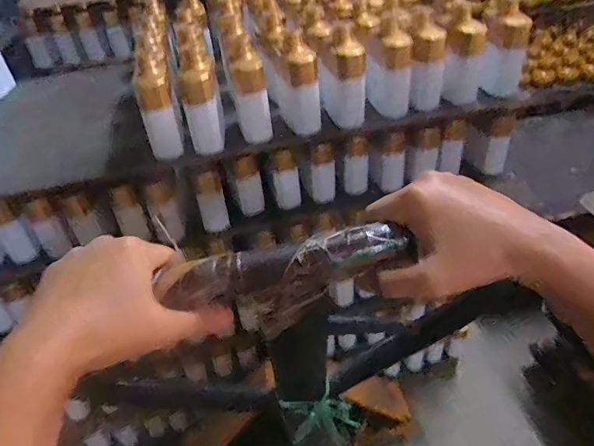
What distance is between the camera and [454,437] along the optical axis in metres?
1.230

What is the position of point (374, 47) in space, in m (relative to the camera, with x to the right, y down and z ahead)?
(0.135, -0.306, 0.758)

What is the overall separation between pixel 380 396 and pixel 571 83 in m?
1.623

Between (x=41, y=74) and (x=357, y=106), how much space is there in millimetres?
976

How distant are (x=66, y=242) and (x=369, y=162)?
1.976 feet

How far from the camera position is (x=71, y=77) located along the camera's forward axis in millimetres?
1239

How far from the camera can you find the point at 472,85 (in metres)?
0.829

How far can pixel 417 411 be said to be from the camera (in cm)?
126.9

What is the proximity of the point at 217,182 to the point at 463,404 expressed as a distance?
38.61 inches

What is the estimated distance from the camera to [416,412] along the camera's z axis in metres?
1.268

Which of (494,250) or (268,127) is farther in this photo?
(268,127)

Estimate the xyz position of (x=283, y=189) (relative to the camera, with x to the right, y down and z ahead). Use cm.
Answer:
(-2.8, -6.9, 89.3)

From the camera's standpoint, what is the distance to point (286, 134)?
82.0 centimetres

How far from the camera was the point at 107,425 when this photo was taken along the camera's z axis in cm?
116.1

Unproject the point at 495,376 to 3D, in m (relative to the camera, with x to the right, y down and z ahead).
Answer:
(0.578, 0.445, 1.267)

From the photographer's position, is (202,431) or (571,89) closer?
(202,431)

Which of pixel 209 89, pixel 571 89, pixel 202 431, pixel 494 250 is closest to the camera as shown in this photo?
pixel 494 250

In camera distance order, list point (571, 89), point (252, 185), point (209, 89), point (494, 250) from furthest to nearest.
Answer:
point (571, 89), point (252, 185), point (209, 89), point (494, 250)

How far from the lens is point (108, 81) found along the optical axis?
128.4 cm

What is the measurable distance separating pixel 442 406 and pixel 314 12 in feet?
3.634

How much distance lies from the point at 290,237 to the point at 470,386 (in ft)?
2.524

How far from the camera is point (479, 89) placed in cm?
83.5

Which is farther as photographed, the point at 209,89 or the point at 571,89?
the point at 571,89
